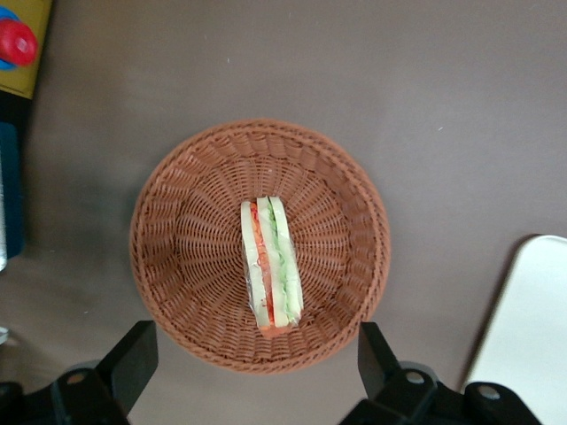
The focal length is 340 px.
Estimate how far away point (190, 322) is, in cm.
41.8
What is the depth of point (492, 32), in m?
0.39
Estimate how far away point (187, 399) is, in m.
0.47
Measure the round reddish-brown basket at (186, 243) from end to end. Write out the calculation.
Real size ≈ 29.3 cm
Edge pixels: (130, 246), (389, 246)
Apparent size = 389 - 130 = 259 px
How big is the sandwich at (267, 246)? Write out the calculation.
Real size ≈ 15.3 cm
Edge pixels: (260, 197), (281, 333)
Apparent size = √((281 - 260)² + (333 - 197)²) = 138 px
